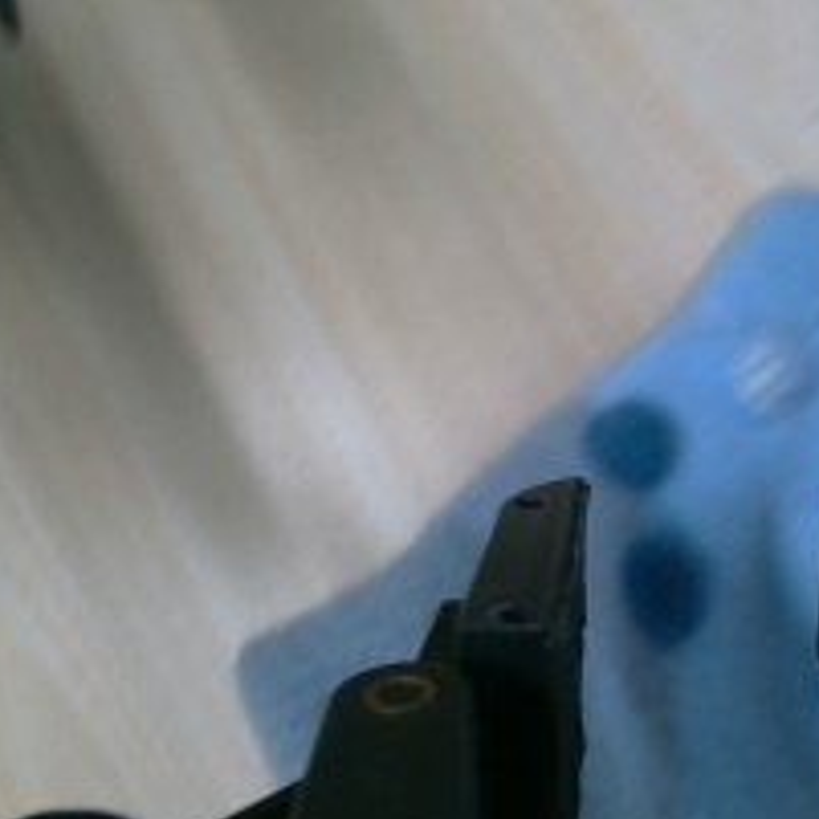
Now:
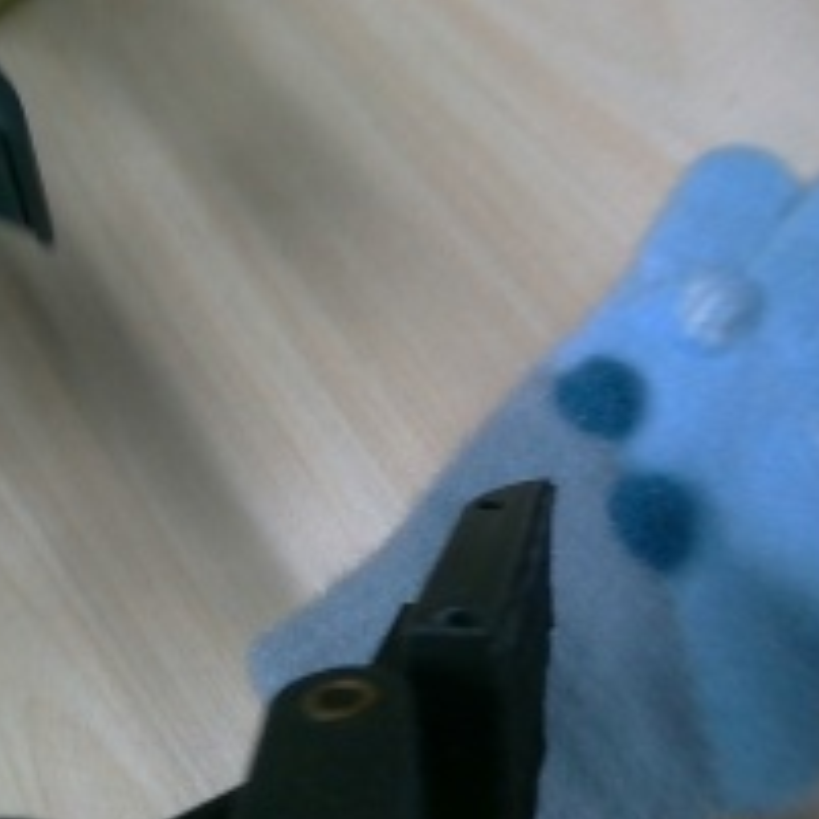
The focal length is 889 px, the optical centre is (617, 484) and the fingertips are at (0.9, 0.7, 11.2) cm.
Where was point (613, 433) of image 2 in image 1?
[641, 483]
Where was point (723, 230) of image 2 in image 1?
[793, 287]
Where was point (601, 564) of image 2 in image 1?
[609, 621]
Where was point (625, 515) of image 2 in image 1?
[643, 577]
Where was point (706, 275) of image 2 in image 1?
[769, 336]
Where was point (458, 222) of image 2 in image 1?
[503, 194]
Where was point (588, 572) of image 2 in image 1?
[598, 626]
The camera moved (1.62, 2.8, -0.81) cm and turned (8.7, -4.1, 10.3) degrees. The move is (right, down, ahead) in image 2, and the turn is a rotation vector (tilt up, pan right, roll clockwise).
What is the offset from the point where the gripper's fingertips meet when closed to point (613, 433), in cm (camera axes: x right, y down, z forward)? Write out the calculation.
Match in image 1: (641, 483)
Lens distortion: small
With the camera's turn undone = (641, 483) rotated by (-8.7, 4.1, -10.3) degrees = (717, 608)
Shift in y = 608 - 433 = 175 px
Pixels from centre = 608 - 484 = 124 px
Depth = (focal length × move down - pixels from centre × move ahead) / shift = (889 × 2.8 - 124 × (-0.81)) / 175 = (2489.2 - (-100.44)) / 175 = 2589.64 / 175 = 14.8 cm
Right of the camera = (x - centre x) × depth / focal length = (613 - 617) × 14.8 / 889 = -0.1 cm
Down from the camera = (y - centre y) × depth / focal length = (433 - 484) × 14.8 / 889 = -0.8 cm
Offset = (right, down, depth) - fingertips = (-0.1, -0.8, 14.8) - (0.9, 0.7, 11.2) = (-1.0, -1.5, 3.6) cm
Would closing now pinch that exact spot? no
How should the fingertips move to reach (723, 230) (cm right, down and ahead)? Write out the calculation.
Match in image 1: (793, 287)
Lens distortion: small
With the camera's turn undone = (793, 287) rotated by (-8.7, 4.1, -10.3) degrees = (829, 389)
Shift in y = 389 - 230 = 159 px
Pixels from centre = 389 - 484 = -95 px
Depth = (focal length × move down - pixels from centre × move ahead) / shift = (889 × 2.8 - (-95) × (-0.81)) / 159 = (2489.2 - 76.95) / 159 = 2412.25 / 159 = 15.2 cm
Right of the camera = (x - centre x) × depth / focal length = (723 - 617) × 15.2 / 889 = 1.8 cm
Down from the camera = (y - centre y) × depth / focal length = (230 - 484) × 15.2 / 889 = -4.3 cm
Offset = (right, down, depth) - fingertips = (1.8, -4.3, 15.2) - (0.9, 0.7, 11.2) = (0.9, -5.0, 4.0) cm
Would closing now pinch that exact spot? no
